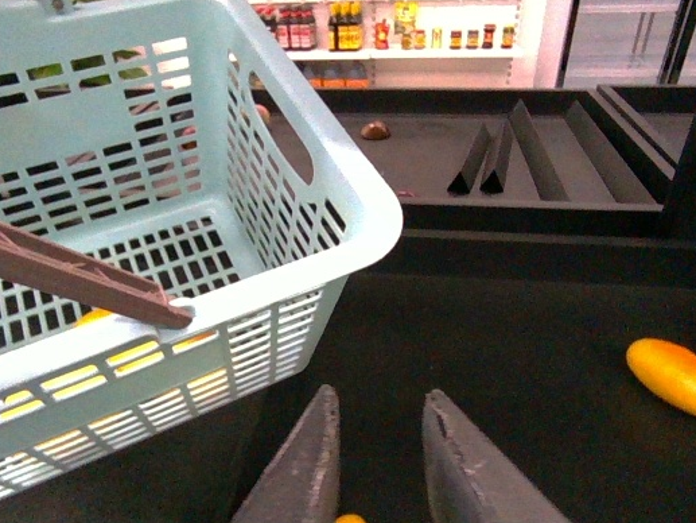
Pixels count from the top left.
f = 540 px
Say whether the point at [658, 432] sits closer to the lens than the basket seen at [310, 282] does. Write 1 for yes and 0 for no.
0
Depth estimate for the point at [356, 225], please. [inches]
11.4 in.
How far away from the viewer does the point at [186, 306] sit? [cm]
22.7 cm.
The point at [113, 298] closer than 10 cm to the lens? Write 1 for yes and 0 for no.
0
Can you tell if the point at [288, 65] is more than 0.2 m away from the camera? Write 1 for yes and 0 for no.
1
